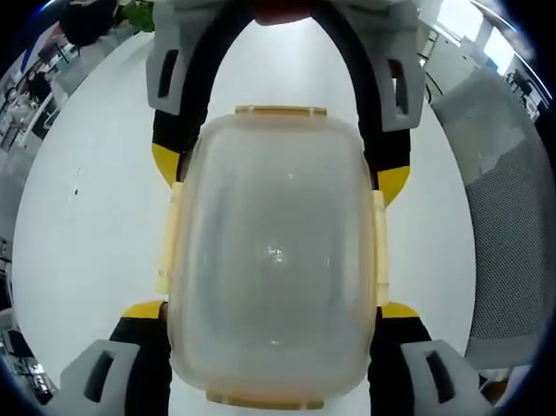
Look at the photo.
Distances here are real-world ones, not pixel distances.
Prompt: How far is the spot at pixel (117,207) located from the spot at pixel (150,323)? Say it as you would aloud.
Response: Eighteen centimetres.

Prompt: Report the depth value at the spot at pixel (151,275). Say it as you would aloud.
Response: Fifteen centimetres.

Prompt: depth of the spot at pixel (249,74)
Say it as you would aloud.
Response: Twenty-four centimetres.

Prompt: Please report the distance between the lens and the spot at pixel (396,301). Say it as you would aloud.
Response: Fourteen centimetres.

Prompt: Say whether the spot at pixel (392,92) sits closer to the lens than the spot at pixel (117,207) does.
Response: Yes.

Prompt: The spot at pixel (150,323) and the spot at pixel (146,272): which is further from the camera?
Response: The spot at pixel (146,272).

